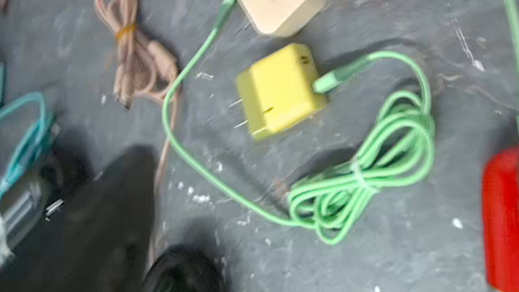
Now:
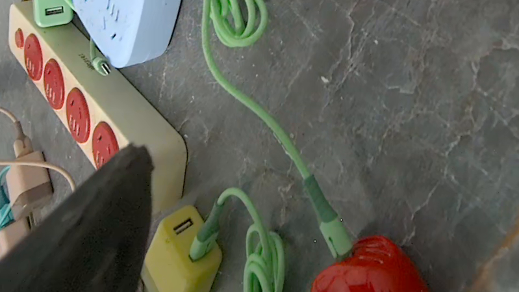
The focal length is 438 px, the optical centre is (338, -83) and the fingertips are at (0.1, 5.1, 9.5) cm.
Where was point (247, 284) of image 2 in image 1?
[381, 137]
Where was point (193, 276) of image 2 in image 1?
[314, 104]
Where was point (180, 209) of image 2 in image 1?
[302, 45]
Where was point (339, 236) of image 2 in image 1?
out of view
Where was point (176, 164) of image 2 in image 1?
[316, 6]
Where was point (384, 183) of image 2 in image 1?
out of view
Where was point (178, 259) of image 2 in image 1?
[302, 84]
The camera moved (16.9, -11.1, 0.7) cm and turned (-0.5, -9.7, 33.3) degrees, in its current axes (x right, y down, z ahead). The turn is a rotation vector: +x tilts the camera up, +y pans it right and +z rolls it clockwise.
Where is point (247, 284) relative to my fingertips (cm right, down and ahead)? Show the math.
Match in image 1: (381, 137)
Lens distortion: small
Corrected for the turn = (381, 137) rotated by (0.5, 9.7, -33.3) degrees = (574, 60)
Parallax in x = 574 - 247 = 327 px
Pixels from centre = 574 - 338 = 236 px
Depth = (focal length × move right - pixels from centre × move ahead) / parallax = (438 × 16.9 - 236 × 0.7) / 327 = (7402.2 - 165.2) / 327 = 7237 / 327 = 22.1 cm
Right of the camera ≈ -4.6 cm
Down from the camera ≈ 17.3 cm
From the fingertips = (right, down, depth) - fingertips = (-4.6, 17.3, 22.1) - (0.1, 5.1, 9.5) = (-4.7, 12.2, 12.6) cm
Would the fingertips close on that exact spot? no
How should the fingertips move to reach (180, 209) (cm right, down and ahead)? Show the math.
Match in image 1: (302, 45)
Lens distortion: small
Corrected for the turn = (302, 45) rotated by (0.5, 9.7, -33.3) degrees = (448, 20)
Parallax in x = 448 - 180 = 268 px
Pixels from centre = 448 - 338 = 110 px
Depth = (focal length × move right - pixels from centre × move ahead) / parallax = (438 × 16.9 - 110 × 0.7) / 268 = (7402.2 - 77) / 268 = 7325.2 / 268 = 27.3 cm
Right of the camera ≈ -9.9 cm
Down from the camera ≈ 17.0 cm
From the fingertips = (right, down, depth) - fingertips = (-9.9, 17.0, 27.3) - (0.1, 5.1, 9.5) = (-10.0, 11.9, 17.8) cm
Would the fingertips close on that exact spot? no
